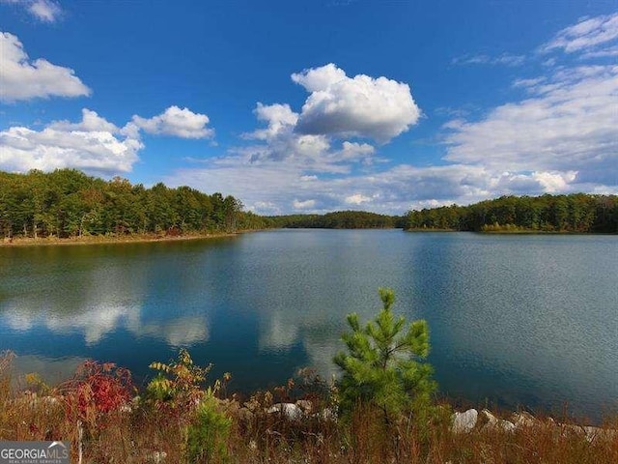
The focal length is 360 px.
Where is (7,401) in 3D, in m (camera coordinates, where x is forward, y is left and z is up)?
(6.25, 5.19, -2.92)

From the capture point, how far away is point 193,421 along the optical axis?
16.7 feet

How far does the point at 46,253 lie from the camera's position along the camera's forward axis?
173 feet

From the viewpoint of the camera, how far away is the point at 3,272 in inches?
1366

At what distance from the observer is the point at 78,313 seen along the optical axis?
67.1 ft

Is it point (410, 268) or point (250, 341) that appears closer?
point (250, 341)

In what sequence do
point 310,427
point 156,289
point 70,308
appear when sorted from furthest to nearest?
1. point 156,289
2. point 70,308
3. point 310,427

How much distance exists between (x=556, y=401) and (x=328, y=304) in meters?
13.3

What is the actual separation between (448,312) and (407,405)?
15.5 metres

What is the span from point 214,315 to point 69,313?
8195 millimetres

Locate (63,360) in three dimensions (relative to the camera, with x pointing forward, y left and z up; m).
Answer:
(13.91, 9.42, -4.90)

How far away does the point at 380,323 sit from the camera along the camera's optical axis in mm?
6680

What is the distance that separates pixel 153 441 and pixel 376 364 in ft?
12.5

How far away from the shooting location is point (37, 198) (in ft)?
235

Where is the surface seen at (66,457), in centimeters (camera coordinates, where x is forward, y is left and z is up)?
(351, 235, -218)

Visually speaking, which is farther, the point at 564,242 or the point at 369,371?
the point at 564,242

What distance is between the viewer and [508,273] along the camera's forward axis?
34.7 meters

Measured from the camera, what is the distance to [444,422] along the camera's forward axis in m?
6.02

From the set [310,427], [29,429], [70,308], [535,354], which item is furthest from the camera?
[70,308]

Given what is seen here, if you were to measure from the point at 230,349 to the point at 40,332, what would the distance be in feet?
31.9

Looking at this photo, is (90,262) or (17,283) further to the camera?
(90,262)

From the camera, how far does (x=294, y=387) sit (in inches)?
461

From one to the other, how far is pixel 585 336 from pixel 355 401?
1515cm
